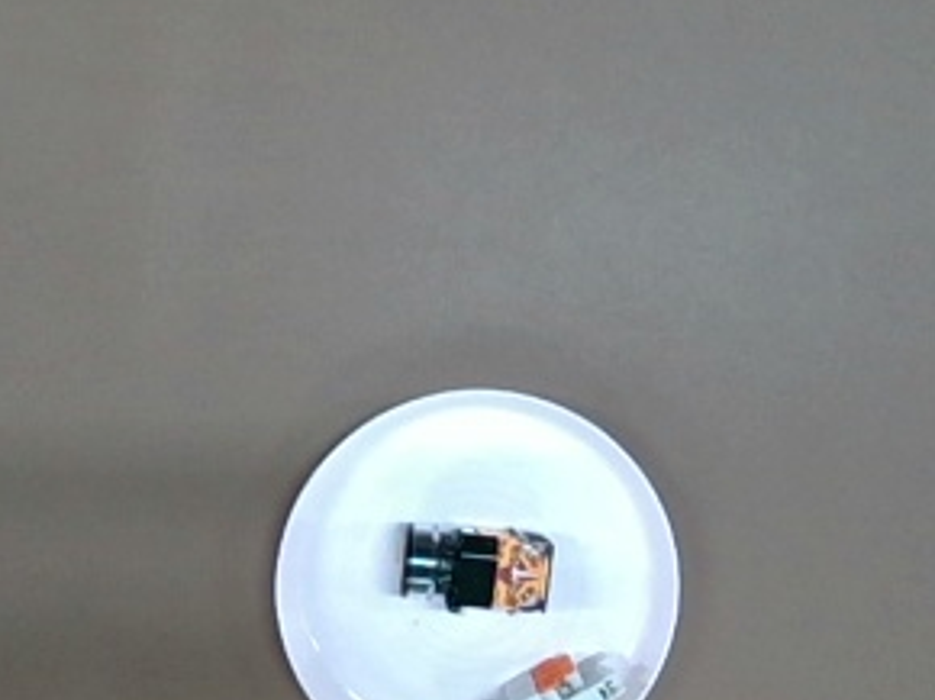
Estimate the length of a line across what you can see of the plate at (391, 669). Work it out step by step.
True size ≈ 18.7 cm
Edge pixels: (275, 588), (678, 588)
Size in pixels = 678 - 275 = 403 px
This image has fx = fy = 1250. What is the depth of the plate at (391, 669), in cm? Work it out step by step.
Distance from the camera = focal length × true size / size in pixels = 1250 × 18.7 / 403 = 58.0 cm
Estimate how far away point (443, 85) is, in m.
0.563
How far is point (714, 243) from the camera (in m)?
0.569
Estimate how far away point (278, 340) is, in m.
0.578
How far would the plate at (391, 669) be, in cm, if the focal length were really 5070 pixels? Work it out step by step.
Distance from the camera = focal length × true size / size in pixels = 5070 × 18.7 / 403 = 235.3 cm
